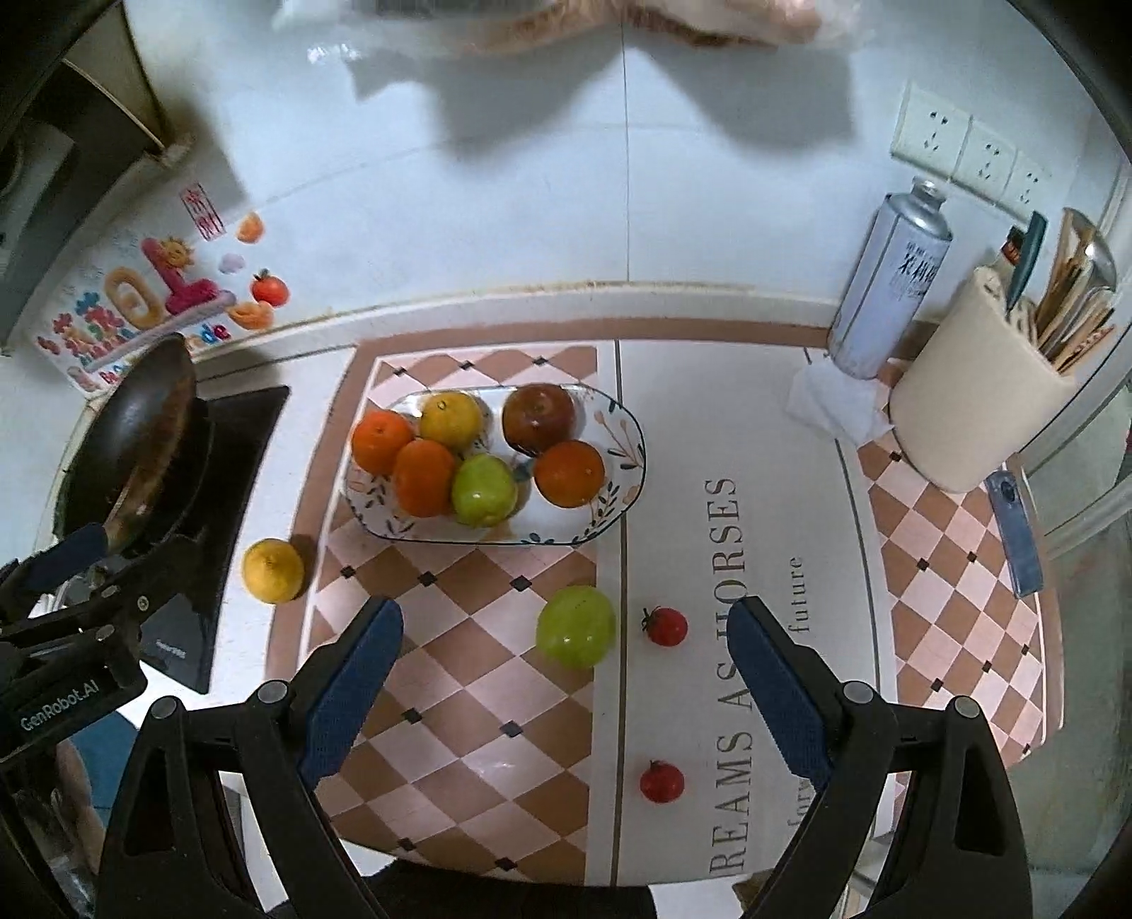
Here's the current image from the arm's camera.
if the fingers only open to 4 cm, is the loose green apple narrow enough for them?
[a] No
[b] Yes
-> [a]
So if the loose green apple at (575,625) were to go to where the plate at (623,495) is, what's that move in the camera's left/right, up/down and forward/back?
[a] right by 4 cm, then up by 9 cm, then forward by 8 cm
[b] left by 4 cm, then down by 9 cm, then forward by 8 cm
[c] right by 4 cm, then down by 9 cm, then forward by 8 cm
[d] left by 4 cm, then up by 9 cm, then forward by 8 cm
-> [a]
